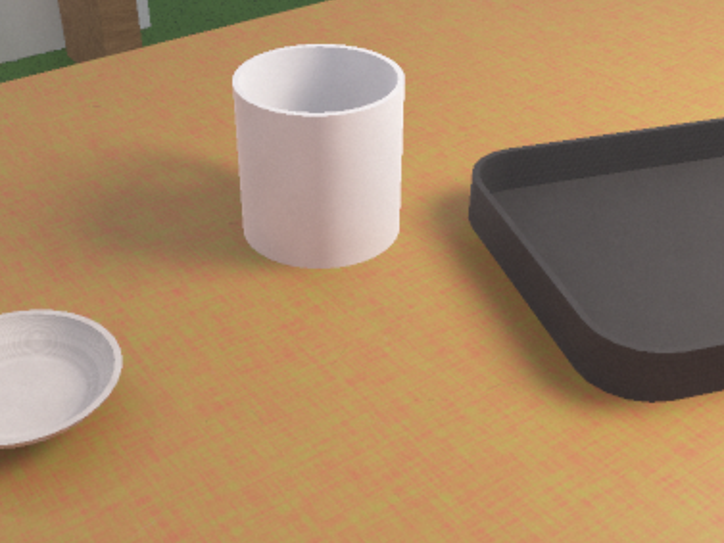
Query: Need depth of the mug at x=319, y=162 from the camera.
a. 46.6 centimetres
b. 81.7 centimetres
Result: a.
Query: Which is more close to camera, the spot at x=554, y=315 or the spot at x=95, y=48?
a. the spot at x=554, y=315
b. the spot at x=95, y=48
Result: a.
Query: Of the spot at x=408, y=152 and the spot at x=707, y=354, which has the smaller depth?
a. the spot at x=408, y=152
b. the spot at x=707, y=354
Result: b.
